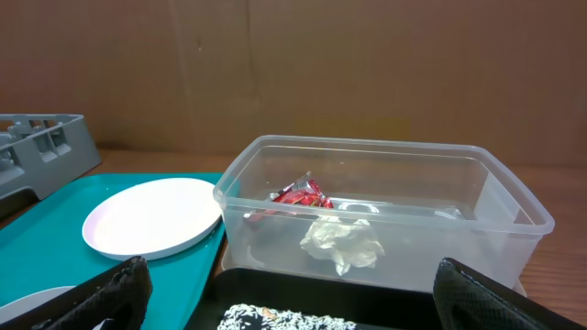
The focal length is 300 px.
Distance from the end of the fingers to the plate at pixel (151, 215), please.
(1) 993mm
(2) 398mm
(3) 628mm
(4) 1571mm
2
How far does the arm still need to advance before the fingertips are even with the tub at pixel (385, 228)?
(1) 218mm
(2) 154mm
2
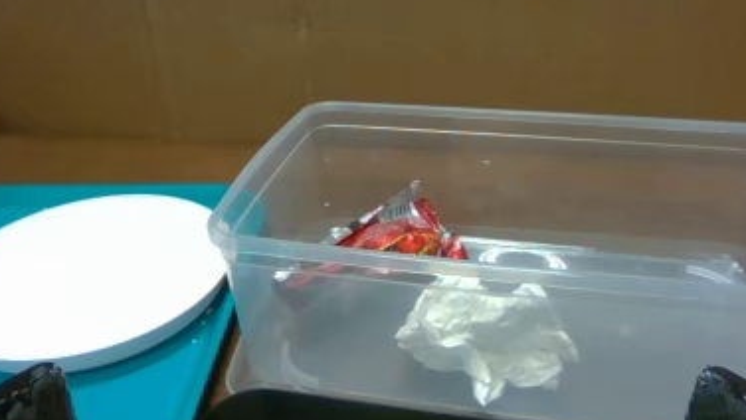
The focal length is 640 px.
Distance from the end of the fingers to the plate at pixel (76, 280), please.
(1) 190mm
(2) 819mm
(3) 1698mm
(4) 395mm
4
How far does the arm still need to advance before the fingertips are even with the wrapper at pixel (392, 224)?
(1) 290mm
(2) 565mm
1
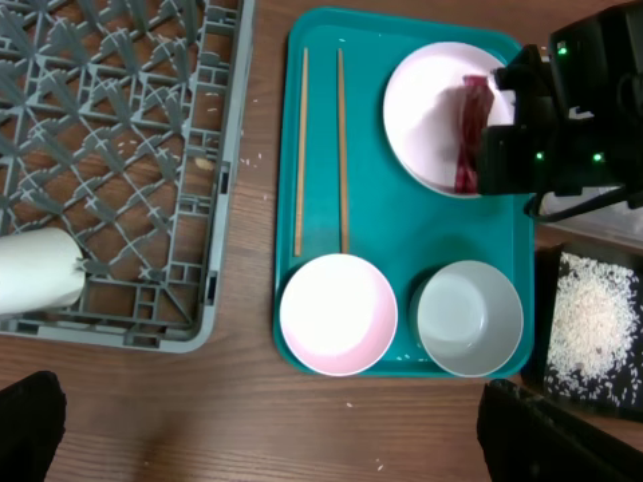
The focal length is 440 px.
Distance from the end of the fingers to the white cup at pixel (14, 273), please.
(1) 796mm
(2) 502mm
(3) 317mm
3
